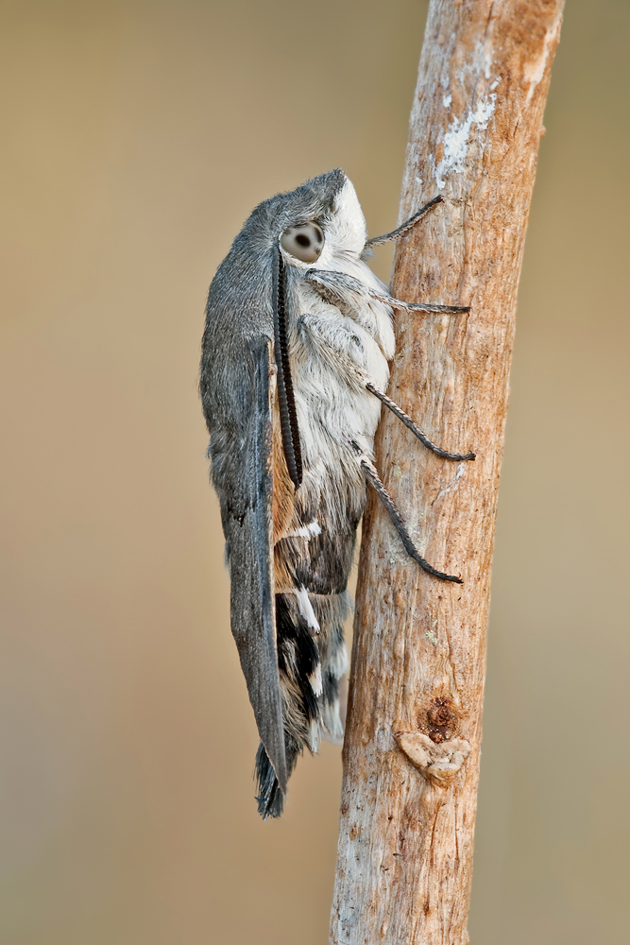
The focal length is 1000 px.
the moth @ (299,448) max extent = 3.1 centimeters
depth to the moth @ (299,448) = 4.9 centimeters
